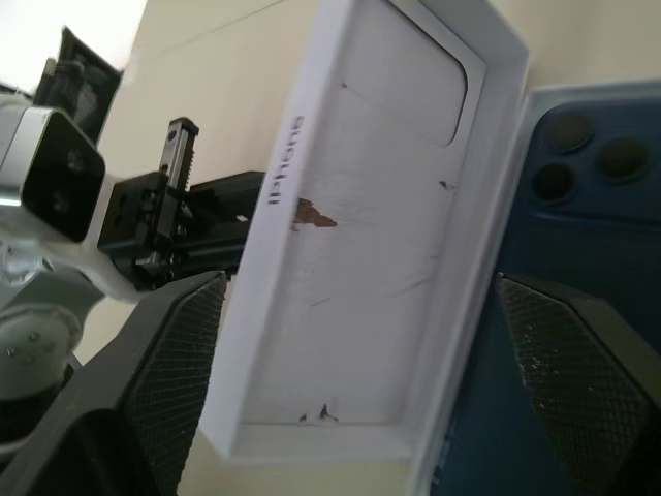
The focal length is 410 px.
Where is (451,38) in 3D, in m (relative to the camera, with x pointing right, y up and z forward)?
(0.046, 0.076, 0.147)

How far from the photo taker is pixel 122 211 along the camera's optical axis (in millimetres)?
171

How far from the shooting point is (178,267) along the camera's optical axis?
0.184 meters

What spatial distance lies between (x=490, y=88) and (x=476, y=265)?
0.071 meters

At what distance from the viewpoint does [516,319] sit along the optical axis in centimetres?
9.3

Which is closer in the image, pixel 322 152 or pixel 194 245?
pixel 322 152

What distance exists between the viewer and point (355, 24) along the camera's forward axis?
12.2 cm

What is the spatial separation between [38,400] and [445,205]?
0.882 feet

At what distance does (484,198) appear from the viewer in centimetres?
15.2

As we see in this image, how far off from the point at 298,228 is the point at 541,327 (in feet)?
0.216

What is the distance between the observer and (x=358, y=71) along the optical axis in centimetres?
12.5

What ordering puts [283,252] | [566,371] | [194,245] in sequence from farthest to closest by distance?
[194,245]
[283,252]
[566,371]

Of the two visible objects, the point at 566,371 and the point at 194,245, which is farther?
the point at 194,245

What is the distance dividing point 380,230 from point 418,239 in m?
0.019

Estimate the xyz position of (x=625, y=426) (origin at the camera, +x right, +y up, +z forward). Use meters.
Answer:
(0.045, -0.027, 0.060)

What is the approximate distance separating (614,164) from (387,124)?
0.233ft

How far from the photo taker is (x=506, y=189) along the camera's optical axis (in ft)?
0.485

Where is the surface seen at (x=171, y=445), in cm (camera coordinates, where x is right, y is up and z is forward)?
(-2.6, -3.3, 6.8)

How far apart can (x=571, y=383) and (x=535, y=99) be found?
11.9 cm

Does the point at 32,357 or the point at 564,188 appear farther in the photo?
the point at 32,357

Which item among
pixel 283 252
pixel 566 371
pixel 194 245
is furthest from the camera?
pixel 194 245

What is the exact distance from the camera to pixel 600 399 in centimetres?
6.5

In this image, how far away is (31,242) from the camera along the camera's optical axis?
0.525 feet
